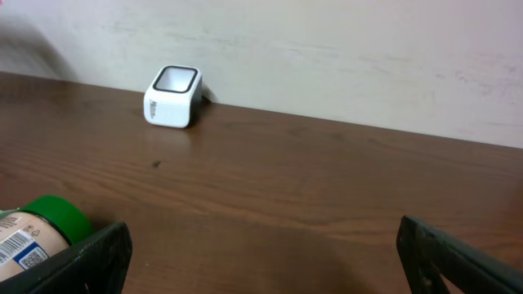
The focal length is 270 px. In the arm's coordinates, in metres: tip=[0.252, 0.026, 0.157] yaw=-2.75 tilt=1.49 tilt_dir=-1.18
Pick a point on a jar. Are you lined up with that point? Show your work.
Jar: pixel (47, 225)
Spot straight below the gripper: below the picture
Gap right in the picture: about -0.166 m
Gap up in the picture: about 0.087 m
Picture right, in the arm's axes = (cos(yaw), sin(yaw)) = (cos(-2.75), sin(-2.75)) = (-0.924, -0.382)
Picture up, in the arm's axes = (-sin(yaw), cos(yaw)) = (0.382, -0.924)
Move = gap right * picture right + gap up * picture up = -0.166 * (-0.924, -0.382) + 0.087 * (0.382, -0.924) = (0.187, -0.017) m
Goal = tip + move = (0.252, 0.026) + (0.187, -0.017) = (0.439, 0.009) m
Distance to move = sqrt(0.187^2 + (-0.017)^2) = 0.188 m
Lined up (within 0.02 m)? 0.188 >= 0.02, so no
